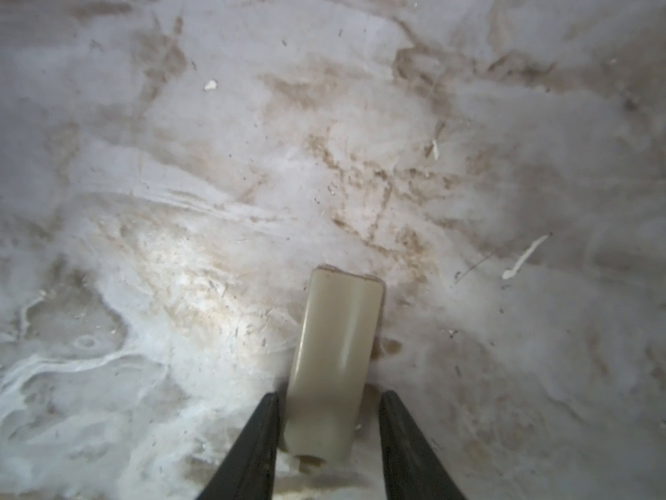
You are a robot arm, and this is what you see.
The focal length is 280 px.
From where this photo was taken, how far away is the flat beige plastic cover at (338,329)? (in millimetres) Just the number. 91
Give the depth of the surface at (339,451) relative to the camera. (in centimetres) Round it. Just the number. 9
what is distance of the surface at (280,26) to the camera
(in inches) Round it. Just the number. 3
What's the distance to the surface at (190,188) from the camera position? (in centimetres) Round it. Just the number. 9
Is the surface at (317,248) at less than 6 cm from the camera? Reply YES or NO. NO
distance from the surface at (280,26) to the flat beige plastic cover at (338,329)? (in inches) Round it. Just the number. 4
